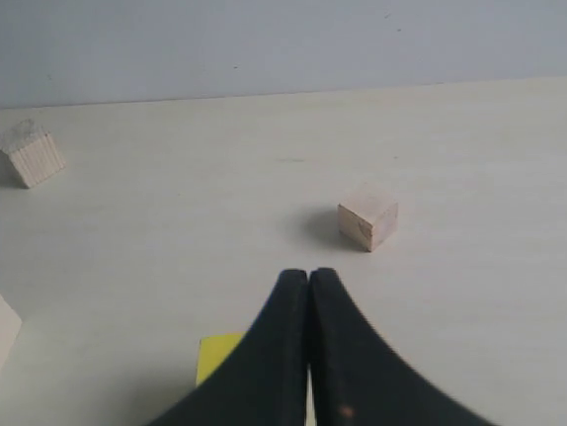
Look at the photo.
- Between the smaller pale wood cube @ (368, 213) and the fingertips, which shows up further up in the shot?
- In the shot, the smaller pale wood cube @ (368, 213) appears further up.
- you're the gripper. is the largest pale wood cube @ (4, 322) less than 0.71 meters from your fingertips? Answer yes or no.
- yes
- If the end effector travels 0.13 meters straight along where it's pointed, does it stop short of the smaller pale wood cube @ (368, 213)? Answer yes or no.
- yes
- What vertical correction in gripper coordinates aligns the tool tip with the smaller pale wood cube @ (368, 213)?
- The gripper should go 112 millimeters down.
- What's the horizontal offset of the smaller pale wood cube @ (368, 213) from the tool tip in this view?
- It's 61 millimeters right.
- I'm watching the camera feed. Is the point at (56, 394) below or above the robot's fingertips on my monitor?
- In the 2D image, the point at (56, 394) is below the robot's fingertips.
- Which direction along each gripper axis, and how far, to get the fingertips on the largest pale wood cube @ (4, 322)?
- You'd move 242 millimeters left, 183 millimeters down and 235 millimeters forward.
